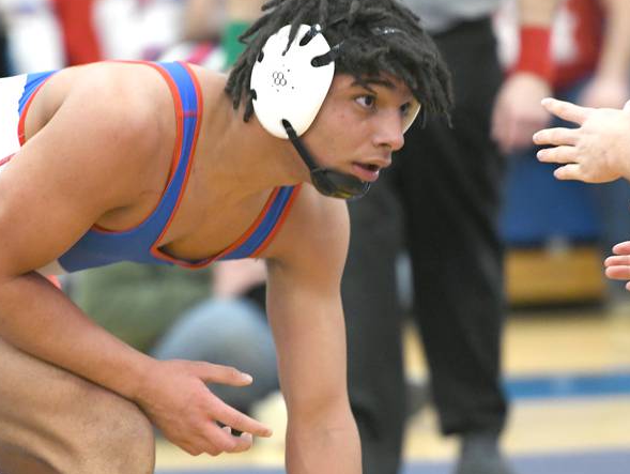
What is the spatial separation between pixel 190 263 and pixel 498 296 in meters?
3.04

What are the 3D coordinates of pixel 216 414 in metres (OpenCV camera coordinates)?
(-0.16, 0.29, 5.40)

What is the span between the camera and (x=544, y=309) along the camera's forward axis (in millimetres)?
15896

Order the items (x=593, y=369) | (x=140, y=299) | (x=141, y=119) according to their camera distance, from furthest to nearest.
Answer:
(x=593, y=369), (x=140, y=299), (x=141, y=119)

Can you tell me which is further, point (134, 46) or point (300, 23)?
point (134, 46)

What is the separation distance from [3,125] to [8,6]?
814 cm

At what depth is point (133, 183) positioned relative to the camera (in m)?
5.40

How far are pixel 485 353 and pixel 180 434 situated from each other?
3.52 metres

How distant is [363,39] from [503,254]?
389 cm

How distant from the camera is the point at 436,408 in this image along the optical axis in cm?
901

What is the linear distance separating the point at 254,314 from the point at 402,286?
130 inches

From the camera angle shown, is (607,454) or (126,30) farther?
(126,30)

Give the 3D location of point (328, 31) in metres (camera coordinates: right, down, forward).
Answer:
(0.02, -0.34, 5.32)

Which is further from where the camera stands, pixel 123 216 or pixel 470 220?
pixel 470 220

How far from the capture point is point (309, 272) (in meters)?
5.97

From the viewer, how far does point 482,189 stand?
880 centimetres

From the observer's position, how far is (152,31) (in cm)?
1370

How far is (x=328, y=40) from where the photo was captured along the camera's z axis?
531cm

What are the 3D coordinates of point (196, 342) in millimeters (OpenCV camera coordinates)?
(-385, 343, 10541)

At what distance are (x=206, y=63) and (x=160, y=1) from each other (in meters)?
2.28

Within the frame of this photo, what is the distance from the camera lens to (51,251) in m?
5.40

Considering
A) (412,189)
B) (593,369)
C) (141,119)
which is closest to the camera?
(141,119)

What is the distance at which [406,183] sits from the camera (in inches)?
344
